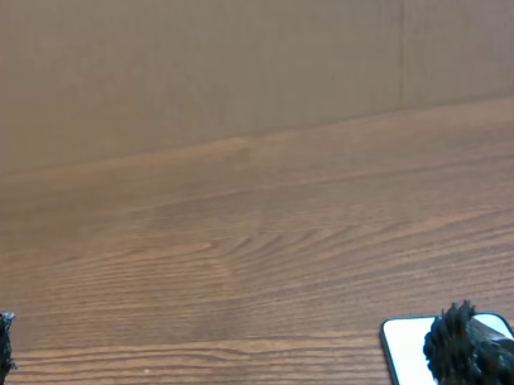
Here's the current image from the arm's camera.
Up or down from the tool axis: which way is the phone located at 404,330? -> down
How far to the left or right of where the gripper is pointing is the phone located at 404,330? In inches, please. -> right: 5.2 in
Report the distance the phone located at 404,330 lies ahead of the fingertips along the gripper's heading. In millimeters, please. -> 135 mm
